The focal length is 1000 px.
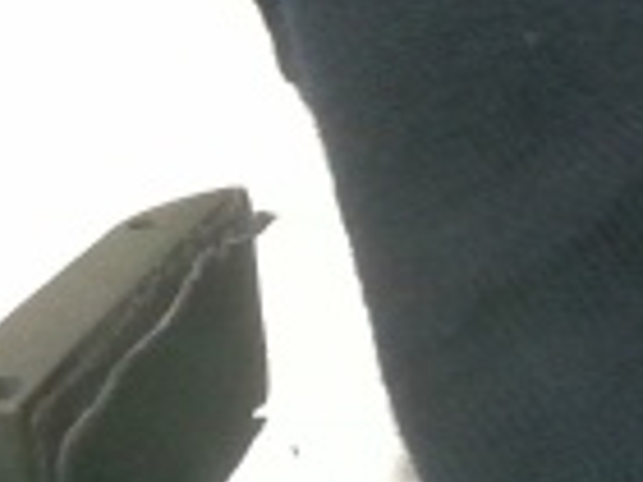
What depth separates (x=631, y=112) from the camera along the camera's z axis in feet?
0.423

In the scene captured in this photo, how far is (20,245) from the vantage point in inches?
6.38

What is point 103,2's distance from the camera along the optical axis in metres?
0.184

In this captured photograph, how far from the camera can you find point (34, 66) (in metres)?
0.181

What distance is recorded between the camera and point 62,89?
177 mm
